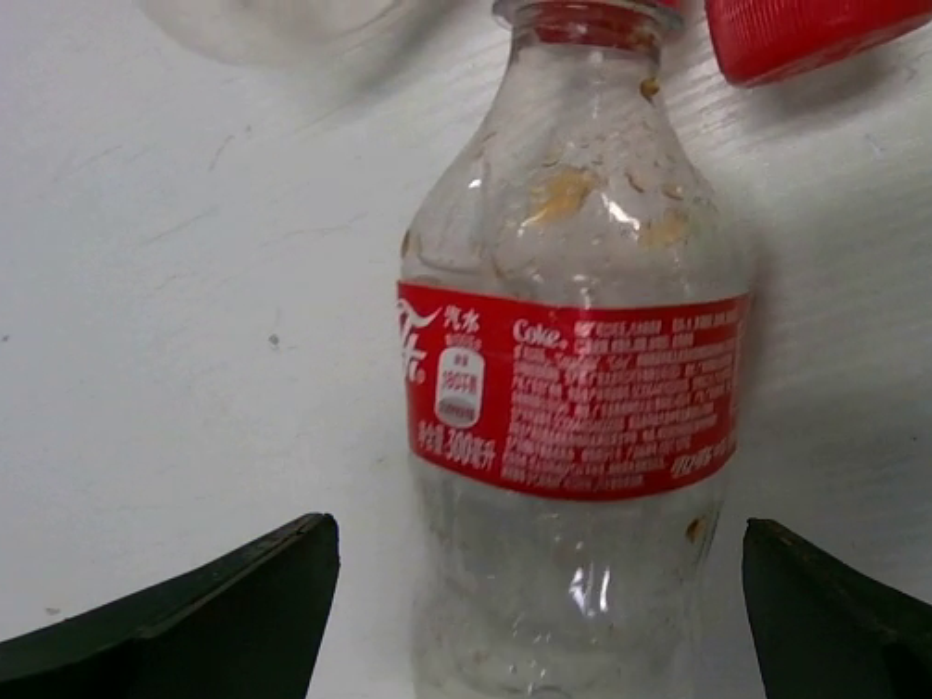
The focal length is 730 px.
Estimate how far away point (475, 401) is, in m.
0.121
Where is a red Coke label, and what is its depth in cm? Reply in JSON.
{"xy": [573, 408], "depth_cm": 11.2}
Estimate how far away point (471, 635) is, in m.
0.138
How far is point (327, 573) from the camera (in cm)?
14.5
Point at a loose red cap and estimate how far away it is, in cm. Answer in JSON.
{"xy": [799, 34], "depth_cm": 10.3}
